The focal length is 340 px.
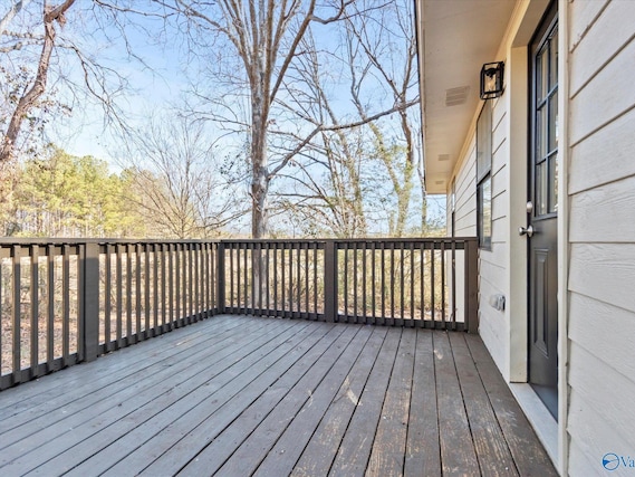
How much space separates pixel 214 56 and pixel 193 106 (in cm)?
121

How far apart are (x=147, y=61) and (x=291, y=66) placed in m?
3.56

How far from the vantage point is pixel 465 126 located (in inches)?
153

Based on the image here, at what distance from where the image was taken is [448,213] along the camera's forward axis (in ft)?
26.4

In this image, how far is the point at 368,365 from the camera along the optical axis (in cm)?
246

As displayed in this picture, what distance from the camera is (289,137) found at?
8061mm

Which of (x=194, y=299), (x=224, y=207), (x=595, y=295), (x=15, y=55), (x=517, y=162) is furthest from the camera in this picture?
(x=224, y=207)

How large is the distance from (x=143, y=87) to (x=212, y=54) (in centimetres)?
179

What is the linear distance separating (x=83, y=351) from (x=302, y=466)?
2.02 meters

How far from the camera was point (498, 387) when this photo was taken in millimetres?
2085

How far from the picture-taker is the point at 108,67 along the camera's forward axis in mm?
5449

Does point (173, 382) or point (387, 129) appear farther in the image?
point (387, 129)

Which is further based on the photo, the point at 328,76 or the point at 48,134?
the point at 328,76

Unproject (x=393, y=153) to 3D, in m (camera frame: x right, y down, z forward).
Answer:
(1.85, -2.07, 8.38)

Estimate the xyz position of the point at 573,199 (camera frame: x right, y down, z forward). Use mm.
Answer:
(894, -137, 1211)

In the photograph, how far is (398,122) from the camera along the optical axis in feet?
29.2

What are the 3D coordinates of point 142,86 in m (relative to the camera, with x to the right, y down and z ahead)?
(-3.00, -2.60, 5.81)

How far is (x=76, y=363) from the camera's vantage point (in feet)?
8.03

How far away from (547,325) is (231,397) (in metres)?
1.72

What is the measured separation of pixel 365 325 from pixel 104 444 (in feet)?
8.65

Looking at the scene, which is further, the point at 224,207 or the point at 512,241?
the point at 224,207

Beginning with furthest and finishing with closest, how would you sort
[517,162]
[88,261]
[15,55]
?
[15,55] → [88,261] → [517,162]

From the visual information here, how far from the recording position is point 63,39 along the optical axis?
5171 millimetres
